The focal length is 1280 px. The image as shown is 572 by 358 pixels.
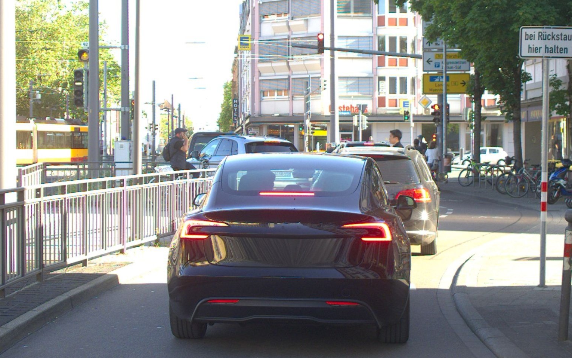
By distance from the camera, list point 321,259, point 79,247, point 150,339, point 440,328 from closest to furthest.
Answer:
1. point 321,259
2. point 150,339
3. point 440,328
4. point 79,247

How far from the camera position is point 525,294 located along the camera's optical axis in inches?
507

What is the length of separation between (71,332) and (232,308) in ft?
6.01

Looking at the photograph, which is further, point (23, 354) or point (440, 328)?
point (440, 328)

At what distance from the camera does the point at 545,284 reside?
13894 millimetres

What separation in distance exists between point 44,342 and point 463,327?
3.54 m

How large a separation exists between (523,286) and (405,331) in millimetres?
4433

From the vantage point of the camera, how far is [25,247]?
38.4 feet

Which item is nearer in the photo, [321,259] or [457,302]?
[321,259]

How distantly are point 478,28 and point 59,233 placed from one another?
22.5 m

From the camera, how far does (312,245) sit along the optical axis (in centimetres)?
895

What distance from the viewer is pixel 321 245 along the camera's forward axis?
29.3 ft

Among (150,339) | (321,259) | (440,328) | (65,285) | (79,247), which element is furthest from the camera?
(79,247)

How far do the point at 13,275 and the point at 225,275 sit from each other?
113 inches

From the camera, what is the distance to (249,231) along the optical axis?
29.5 ft

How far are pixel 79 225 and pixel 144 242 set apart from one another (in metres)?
2.28

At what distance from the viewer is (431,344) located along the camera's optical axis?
9960mm

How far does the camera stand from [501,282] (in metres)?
14.0

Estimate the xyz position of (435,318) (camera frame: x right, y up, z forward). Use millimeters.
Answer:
(1325, -1232, 11428)

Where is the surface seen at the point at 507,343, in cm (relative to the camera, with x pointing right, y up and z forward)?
(167, -123, 970)

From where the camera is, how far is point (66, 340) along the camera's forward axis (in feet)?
32.4

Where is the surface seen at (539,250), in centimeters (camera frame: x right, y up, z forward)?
(359, -100, 1823)
